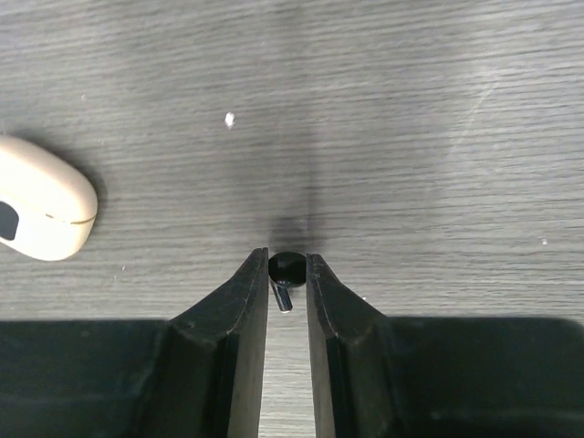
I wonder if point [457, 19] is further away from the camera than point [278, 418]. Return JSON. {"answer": false}
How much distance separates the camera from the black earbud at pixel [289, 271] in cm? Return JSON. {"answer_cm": 14.7}
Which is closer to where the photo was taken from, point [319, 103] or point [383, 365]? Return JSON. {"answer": "point [383, 365]"}
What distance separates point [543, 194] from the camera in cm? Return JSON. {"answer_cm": 13.3}
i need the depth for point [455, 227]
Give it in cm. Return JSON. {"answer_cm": 14.2}
